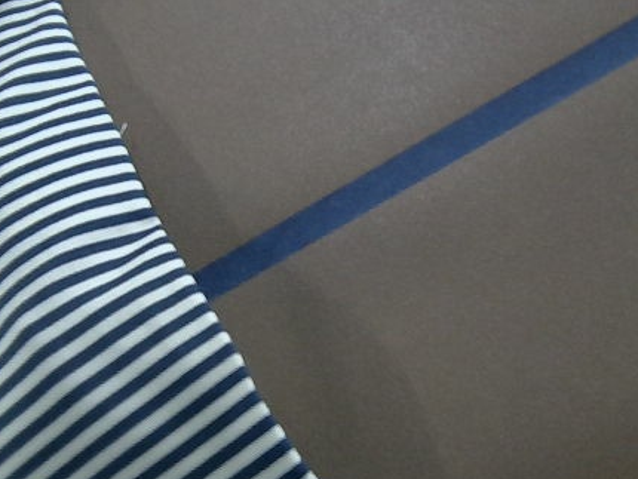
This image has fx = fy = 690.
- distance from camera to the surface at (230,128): 20.5 centimeters
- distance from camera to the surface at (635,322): 16.5 centimeters
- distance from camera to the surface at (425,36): 19.9 centimeters
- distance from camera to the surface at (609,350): 16.4 centimeters
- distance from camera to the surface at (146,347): 16.5 centimeters
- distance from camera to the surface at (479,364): 17.0 centimeters
